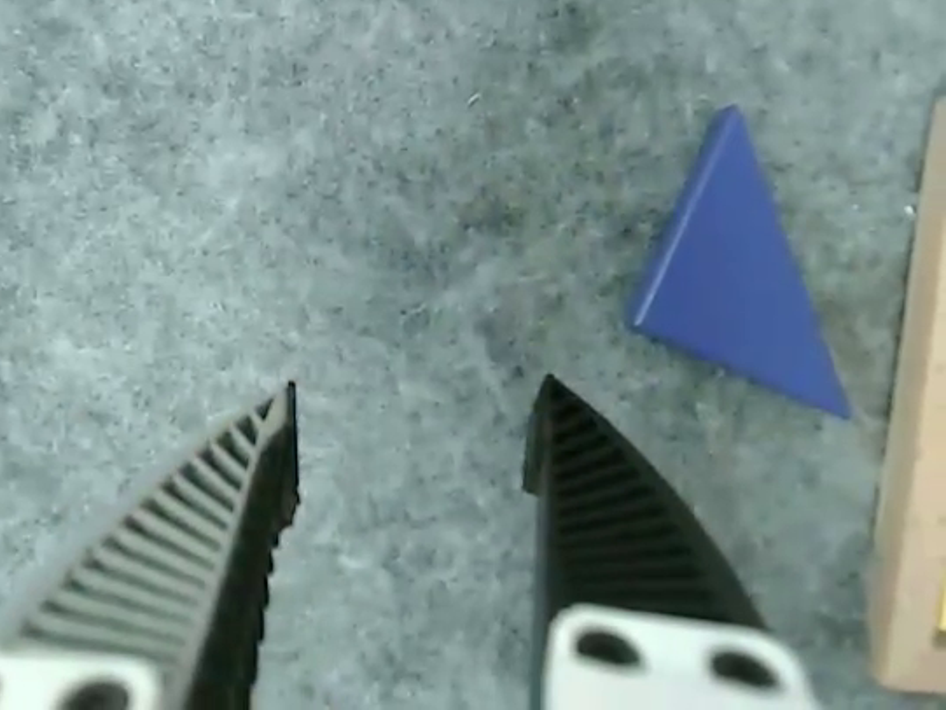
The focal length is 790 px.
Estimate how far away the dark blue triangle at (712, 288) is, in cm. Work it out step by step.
Actual size ≈ 3.6 cm
Edge pixels: (630, 319), (794, 259)
Apparent size = √((794 − 630)² + (319 − 259)²) = 175 px
Distance from the camera = focal length × actual size / apparent size = 790 × 3.6 / 175 = 16.3 cm
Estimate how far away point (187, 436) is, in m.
0.173
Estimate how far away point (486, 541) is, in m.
0.173
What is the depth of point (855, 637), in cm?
17.9
